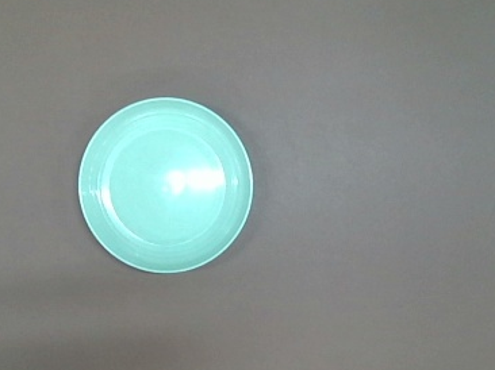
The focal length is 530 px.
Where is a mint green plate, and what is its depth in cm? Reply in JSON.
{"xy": [167, 173], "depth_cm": 61.0}
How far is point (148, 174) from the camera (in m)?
0.610
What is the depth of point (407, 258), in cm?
62.6
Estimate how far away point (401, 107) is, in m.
0.610
